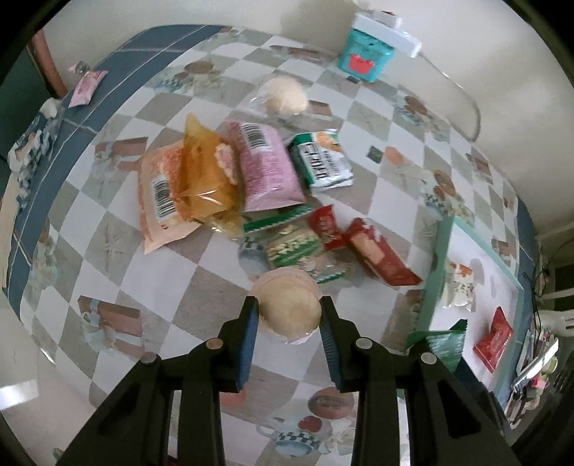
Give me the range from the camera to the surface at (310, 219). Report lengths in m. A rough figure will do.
About 0.20 m from the camera.
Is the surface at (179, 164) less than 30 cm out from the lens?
Yes
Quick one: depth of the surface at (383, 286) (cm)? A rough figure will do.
I'd estimate 21 cm.
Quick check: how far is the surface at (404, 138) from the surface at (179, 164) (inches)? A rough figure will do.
About 12 in.
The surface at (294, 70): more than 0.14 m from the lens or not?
Yes
